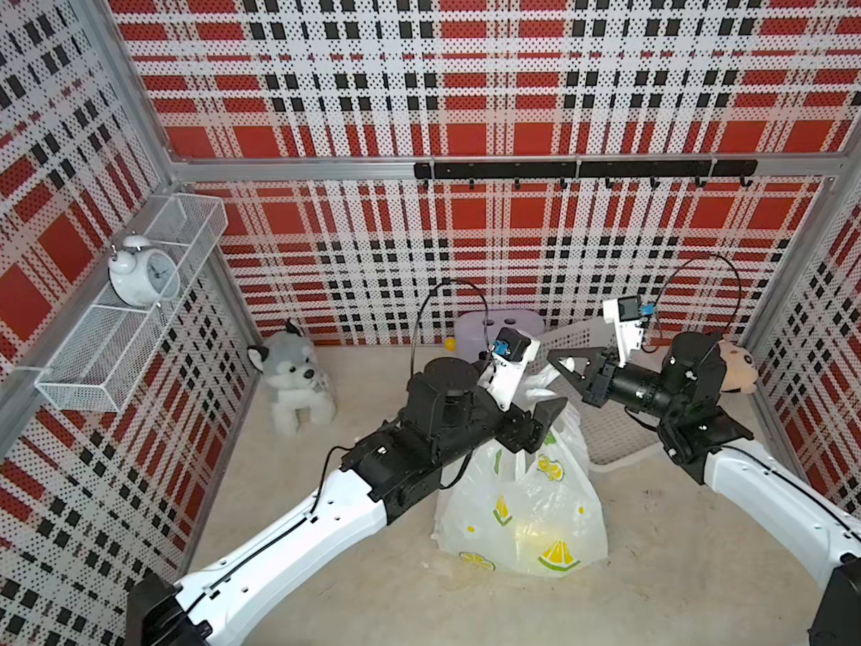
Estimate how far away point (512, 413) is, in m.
0.608
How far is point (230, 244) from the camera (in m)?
1.048
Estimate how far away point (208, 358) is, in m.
1.058
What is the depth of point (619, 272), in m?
1.141
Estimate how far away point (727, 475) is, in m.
0.574
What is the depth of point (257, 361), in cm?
94.7
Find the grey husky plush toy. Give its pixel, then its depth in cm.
(301, 390), 100.9 cm
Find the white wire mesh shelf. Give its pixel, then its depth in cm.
(189, 227), 91.9 cm
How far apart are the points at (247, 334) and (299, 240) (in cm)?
28.0
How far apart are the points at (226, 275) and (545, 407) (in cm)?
82.1
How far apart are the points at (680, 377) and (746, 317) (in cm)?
72.4
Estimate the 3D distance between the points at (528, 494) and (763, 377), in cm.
73.0
